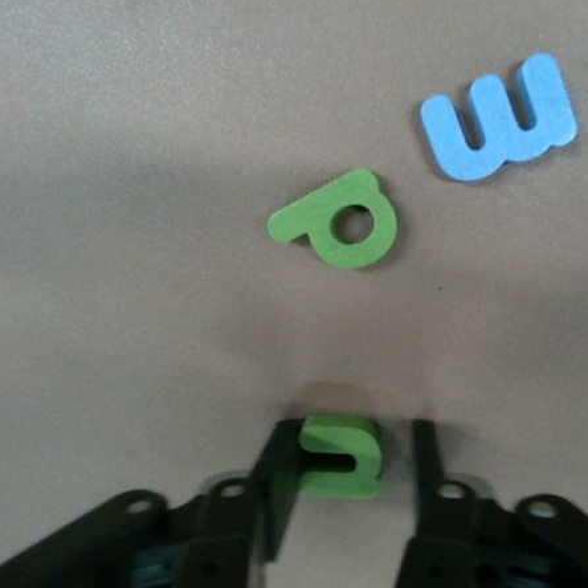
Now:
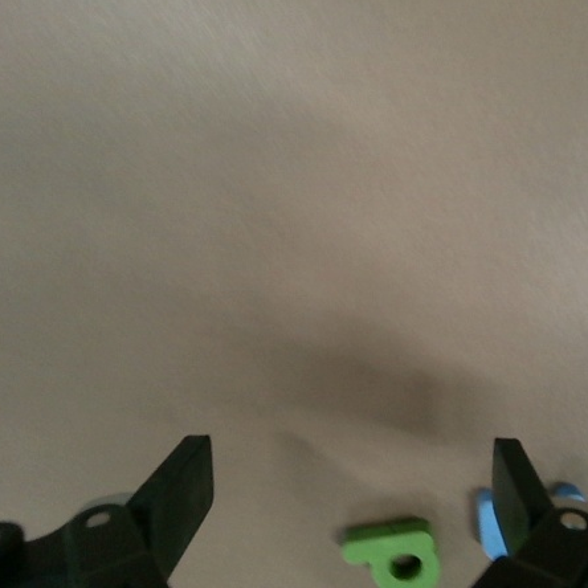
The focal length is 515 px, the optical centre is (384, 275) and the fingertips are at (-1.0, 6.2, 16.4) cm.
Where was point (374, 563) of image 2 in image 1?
[314, 232]
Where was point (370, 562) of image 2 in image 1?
[308, 232]
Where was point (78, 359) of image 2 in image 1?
out of view
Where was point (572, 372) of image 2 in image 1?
out of view
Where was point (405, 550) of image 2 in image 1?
[348, 201]
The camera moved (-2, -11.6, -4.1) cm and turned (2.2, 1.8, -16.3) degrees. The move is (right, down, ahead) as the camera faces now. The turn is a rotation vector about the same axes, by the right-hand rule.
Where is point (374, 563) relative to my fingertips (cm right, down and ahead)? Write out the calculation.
Match in image 1: (314, 232)
Lens distortion: small
With the camera's turn undone = (314, 232) rotated by (-2.2, -1.8, 16.3) degrees = (310, 231)
Parallax in y = 231 − 563 = -332 px
Pixels from centre = 231 − 275 = -44 px
Depth = (focal length × move down − pixels from centre × move ahead) / parallax = (515 × (-11.6) − (-44) × (-4.1)) / (-332) = (-5974 − 180.4) / (-332) = -6154.4 / (-332) = 18.5 cm
Right of the camera ≈ -0.4 cm
Down from the camera ≈ 10.5 cm
Offset = (right, down, depth) − fingertips = (-0.4, 10.5, 18.5) − (-1.0, 6.2, 16.4) = (0.6, 4.3, 2.1) cm
Between the fingers? no
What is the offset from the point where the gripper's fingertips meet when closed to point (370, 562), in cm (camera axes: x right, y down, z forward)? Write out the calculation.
Match in image 1: (308, 232)
Lens distortion: small
With the camera's turn undone = (308, 232) rotated by (-2.2, -1.8, 16.3) degrees = (304, 230)
Parallax in y = 230 − 562 = -332 px
Pixels from centre = 230 − 275 = -45 px
Depth = (focal length × move down − pixels from centre × move ahead) / parallax = (515 × (-11.6) − (-45) × (-4.1)) / (-332) = (-5974 − 184.5) / (-332) = -6158.5 / (-332) = 18.5 cm
Right of the camera = (x − centre x) × depth / focal length = (370 − 384) × 18.5 / 515 = -0.5 cm
Down from the camera = (y − centre y) × depth / focal length = (562 − 275) × 18.5 / 515 = 10.3 cm
Offset = (right, down, depth) − fingertips = (-0.5, 10.3, 18.5) − (-1.0, 6.2, 16.4) = (0.5, 4.1, 2.1) cm
Between the fingers? no
